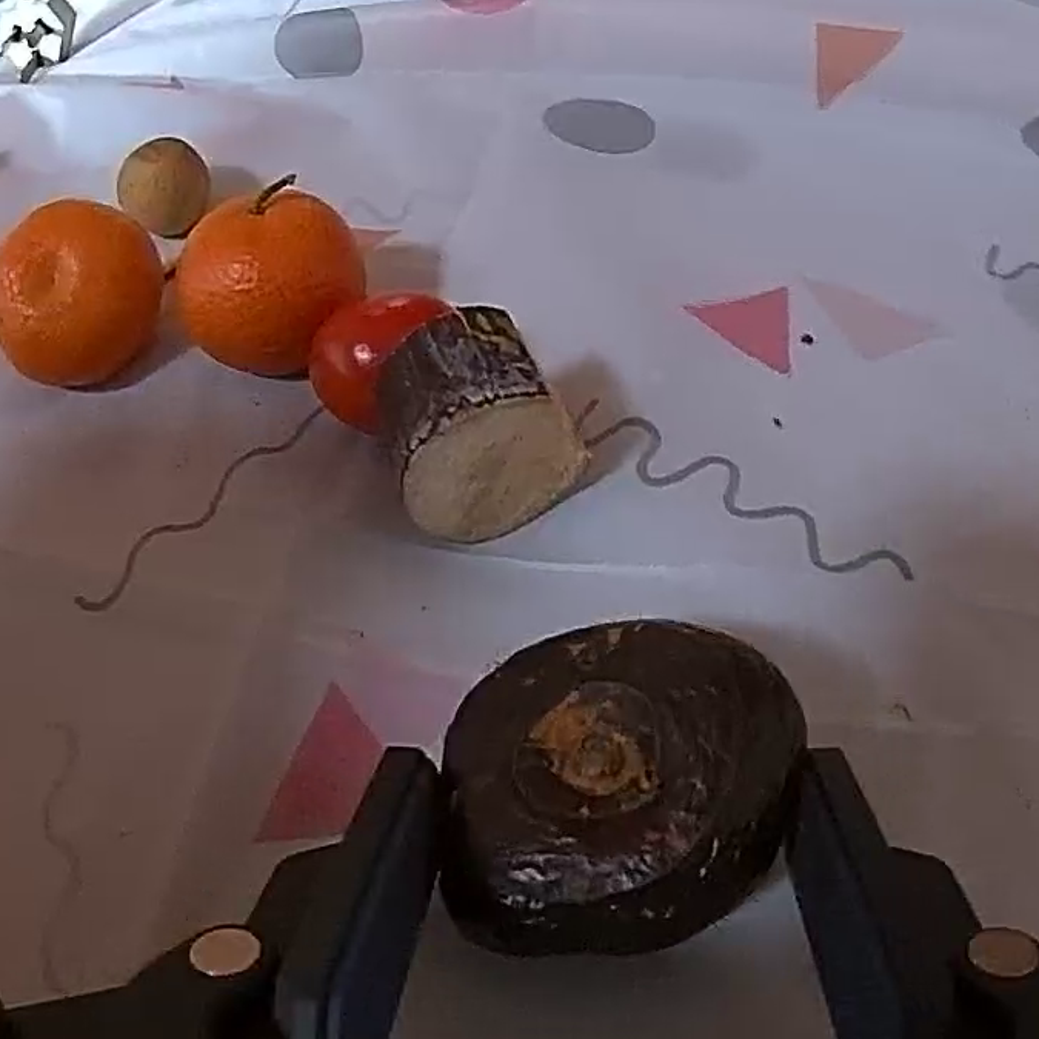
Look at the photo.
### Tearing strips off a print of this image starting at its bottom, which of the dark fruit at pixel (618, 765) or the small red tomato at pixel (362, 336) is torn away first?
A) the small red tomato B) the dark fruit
B)

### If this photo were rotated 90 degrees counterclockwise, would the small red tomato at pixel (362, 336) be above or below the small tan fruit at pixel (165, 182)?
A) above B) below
A)

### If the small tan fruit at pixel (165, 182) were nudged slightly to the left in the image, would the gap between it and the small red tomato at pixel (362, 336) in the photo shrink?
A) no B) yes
A)

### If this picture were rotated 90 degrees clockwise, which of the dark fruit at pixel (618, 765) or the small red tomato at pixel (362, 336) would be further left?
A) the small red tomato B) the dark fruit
B)

